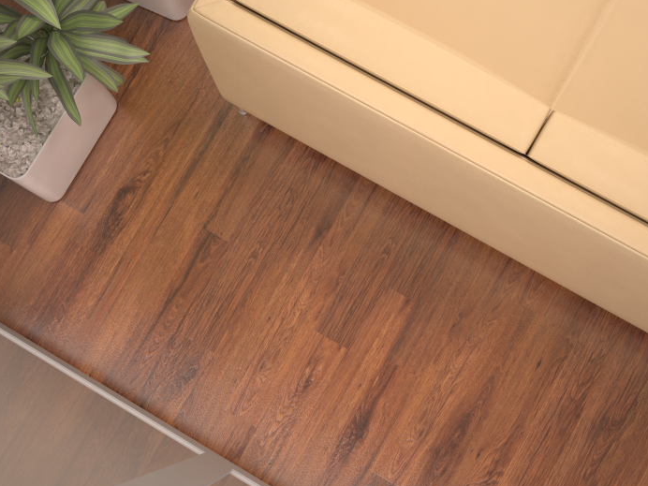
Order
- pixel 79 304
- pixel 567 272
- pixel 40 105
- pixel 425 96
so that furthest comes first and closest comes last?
pixel 79 304
pixel 40 105
pixel 567 272
pixel 425 96

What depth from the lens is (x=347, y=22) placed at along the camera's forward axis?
199cm

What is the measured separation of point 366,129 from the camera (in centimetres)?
212

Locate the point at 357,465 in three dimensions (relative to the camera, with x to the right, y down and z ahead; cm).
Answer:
(11, 71, 261)

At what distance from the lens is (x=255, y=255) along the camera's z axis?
275cm

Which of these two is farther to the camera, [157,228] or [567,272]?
[157,228]

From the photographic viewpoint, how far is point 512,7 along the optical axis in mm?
2413

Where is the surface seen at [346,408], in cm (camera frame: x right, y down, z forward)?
(7, 54, 264)

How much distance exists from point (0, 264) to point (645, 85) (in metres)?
2.10

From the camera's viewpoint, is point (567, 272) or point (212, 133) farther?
point (212, 133)

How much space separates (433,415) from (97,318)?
1.15 m

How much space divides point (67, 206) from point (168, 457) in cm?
104

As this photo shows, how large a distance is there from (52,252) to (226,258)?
0.59 metres

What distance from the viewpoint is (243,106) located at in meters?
2.59

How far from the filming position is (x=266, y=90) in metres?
2.29

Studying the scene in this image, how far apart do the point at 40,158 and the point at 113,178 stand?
0.32 m

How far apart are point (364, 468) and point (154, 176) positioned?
1196 millimetres

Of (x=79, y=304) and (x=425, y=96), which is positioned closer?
(x=425, y=96)

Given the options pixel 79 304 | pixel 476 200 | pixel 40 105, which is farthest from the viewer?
pixel 79 304

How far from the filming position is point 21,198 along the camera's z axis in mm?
2822

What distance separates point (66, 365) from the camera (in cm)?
262

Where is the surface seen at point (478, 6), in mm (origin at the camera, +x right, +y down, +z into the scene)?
(444, -677, 2419)

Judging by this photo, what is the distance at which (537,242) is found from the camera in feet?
7.27
